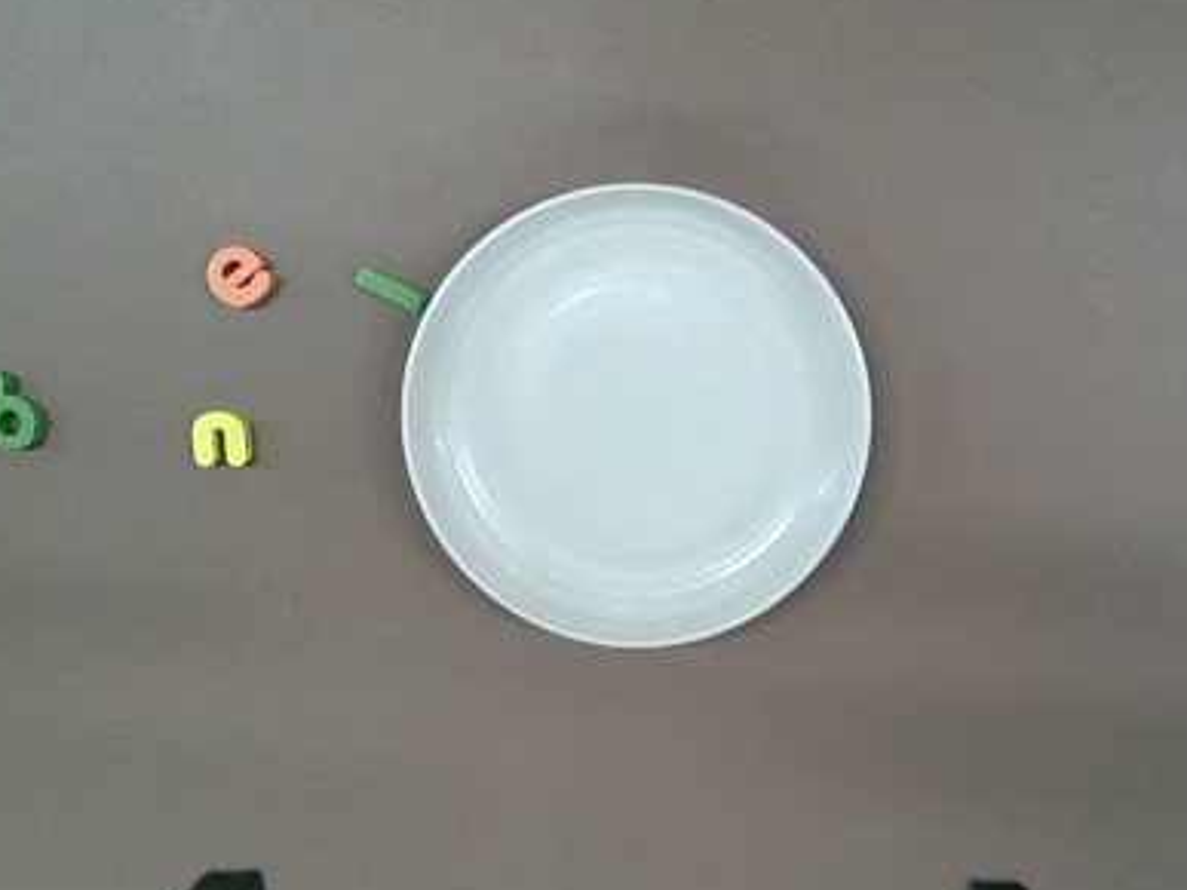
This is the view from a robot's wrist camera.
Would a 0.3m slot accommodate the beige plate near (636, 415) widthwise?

yes

